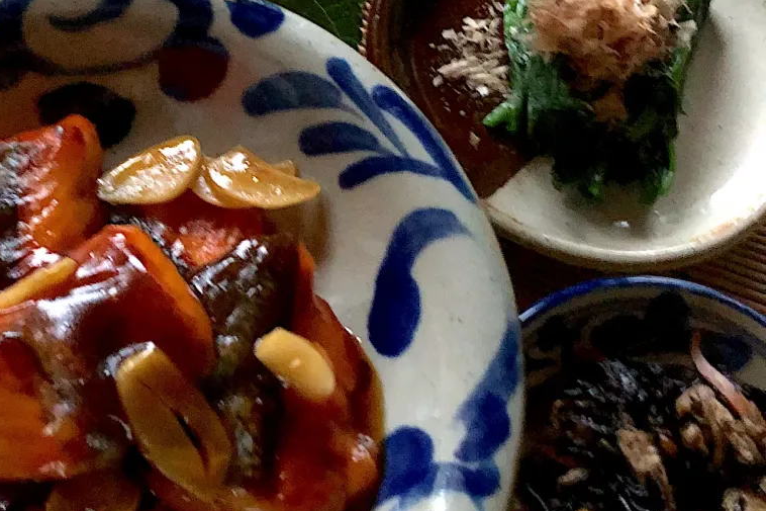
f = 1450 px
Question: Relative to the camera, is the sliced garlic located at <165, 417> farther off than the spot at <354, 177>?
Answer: no

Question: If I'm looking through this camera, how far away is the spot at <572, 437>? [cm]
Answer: The estimated depth of the spot at <572, 437> from the camera is 33 centimetres.

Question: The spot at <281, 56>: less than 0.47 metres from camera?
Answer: yes

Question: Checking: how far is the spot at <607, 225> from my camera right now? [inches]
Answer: The depth of the spot at <607, 225> is 15 inches.

